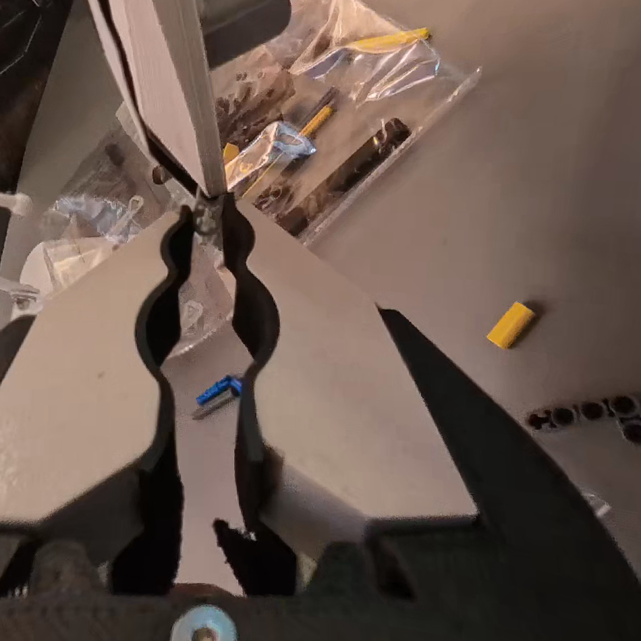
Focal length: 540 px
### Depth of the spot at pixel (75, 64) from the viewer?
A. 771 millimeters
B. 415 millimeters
B. 415 millimeters

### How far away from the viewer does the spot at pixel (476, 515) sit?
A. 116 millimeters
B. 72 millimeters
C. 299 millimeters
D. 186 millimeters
B. 72 millimeters

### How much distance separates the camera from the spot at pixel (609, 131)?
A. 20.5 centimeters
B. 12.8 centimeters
A. 20.5 centimeters

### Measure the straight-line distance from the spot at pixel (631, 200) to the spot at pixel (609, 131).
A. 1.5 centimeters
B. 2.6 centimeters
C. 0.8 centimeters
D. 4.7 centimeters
B. 2.6 centimeters

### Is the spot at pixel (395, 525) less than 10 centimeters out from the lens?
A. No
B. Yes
B. Yes

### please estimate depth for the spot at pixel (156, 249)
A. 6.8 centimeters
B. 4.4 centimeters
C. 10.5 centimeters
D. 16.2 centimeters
C. 10.5 centimeters

